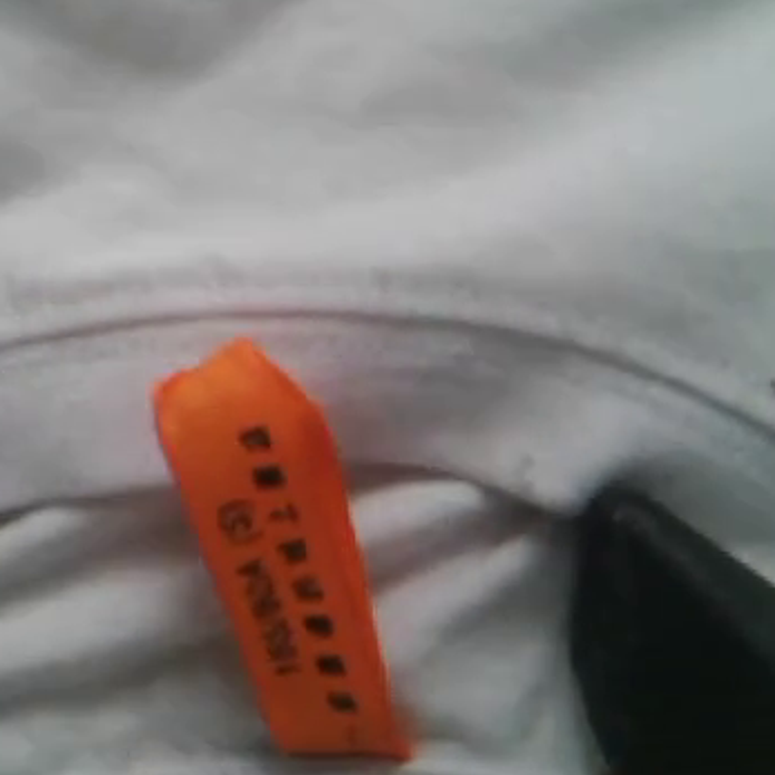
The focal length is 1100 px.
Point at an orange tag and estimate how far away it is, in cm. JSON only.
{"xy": [251, 454], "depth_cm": 10.1}
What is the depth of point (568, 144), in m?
0.108
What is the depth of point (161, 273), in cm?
10.5
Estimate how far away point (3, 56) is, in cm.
10.7
